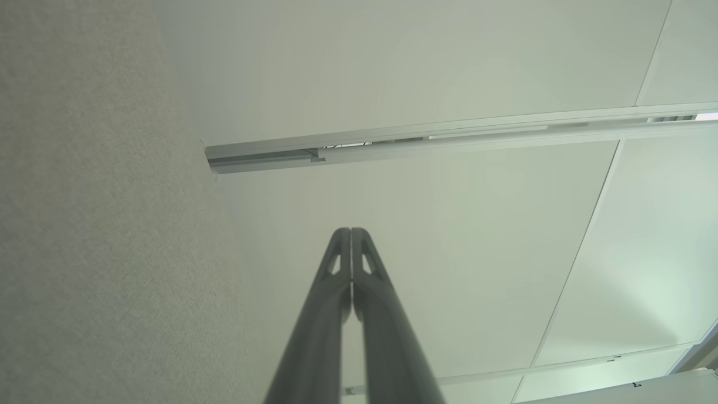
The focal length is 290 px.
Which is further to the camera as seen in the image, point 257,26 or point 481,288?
point 481,288

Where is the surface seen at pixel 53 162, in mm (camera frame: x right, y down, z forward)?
(-170, -22, 152)

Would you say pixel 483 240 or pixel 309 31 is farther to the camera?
pixel 483 240

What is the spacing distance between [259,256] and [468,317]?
0.728 m

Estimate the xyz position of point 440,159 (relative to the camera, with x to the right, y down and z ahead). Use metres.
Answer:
(0.197, -0.103, 0.711)

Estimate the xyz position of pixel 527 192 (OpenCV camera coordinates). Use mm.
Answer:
(444, -26, 769)

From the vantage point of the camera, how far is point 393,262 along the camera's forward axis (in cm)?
84.4

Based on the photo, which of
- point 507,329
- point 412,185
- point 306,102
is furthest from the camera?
point 507,329

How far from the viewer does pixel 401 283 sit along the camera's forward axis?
2.900 ft

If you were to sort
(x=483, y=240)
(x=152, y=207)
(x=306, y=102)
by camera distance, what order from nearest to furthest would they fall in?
(x=152, y=207) < (x=306, y=102) < (x=483, y=240)

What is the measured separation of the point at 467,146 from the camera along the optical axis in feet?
2.274

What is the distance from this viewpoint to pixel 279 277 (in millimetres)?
836

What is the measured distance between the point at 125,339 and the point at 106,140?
13.7 cm

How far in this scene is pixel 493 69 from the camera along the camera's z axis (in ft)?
2.010

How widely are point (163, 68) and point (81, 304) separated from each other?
23.6 cm

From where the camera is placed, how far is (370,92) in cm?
61.2

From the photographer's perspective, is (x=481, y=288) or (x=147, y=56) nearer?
(x=147, y=56)

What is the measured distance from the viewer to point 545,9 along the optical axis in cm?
56.5

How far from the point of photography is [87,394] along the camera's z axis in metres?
0.149

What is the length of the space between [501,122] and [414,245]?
380 millimetres

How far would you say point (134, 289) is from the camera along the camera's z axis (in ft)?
0.655

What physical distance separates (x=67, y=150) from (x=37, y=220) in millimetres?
46

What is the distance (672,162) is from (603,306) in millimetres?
554
